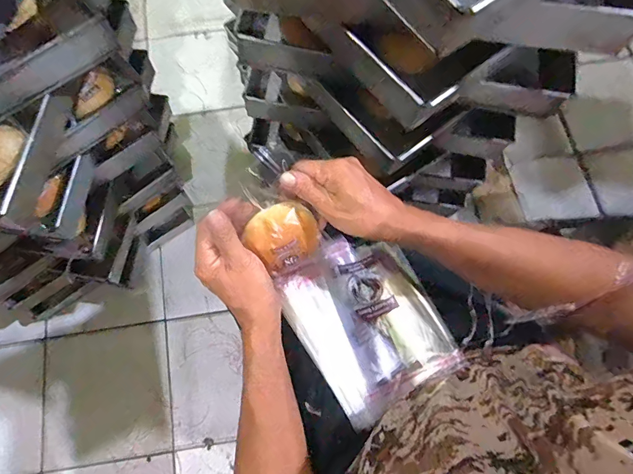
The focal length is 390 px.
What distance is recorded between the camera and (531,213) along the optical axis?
117.5 cm

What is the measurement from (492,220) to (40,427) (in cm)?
126.5

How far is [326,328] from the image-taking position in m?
0.48

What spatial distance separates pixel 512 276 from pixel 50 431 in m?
1.04

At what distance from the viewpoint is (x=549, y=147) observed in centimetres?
122.8

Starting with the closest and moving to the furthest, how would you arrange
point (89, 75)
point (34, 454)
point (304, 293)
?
point (304, 293) < point (89, 75) < point (34, 454)

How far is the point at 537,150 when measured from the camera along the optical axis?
122.6 cm

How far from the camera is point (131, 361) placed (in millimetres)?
929

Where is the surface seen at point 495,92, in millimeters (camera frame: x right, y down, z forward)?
(237, -194, 552)

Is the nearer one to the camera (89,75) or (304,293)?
(304,293)

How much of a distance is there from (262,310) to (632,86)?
1.36 metres

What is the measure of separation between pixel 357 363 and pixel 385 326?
0.07 meters

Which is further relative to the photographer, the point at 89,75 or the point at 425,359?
the point at 89,75

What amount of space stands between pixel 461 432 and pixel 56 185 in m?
0.62

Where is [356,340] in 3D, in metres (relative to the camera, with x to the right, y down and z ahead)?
(0.047, 0.128, 0.491)

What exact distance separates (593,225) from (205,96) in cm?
115.3

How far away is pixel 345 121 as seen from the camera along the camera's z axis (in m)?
0.60

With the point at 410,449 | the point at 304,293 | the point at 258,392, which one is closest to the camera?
the point at 410,449

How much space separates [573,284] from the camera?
39.8 cm

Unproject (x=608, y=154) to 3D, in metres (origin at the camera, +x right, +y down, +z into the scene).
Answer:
(0.840, -0.240, 1.232)

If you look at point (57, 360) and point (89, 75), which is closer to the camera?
point (89, 75)

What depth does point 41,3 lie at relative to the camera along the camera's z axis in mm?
479

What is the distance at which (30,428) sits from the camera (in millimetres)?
862
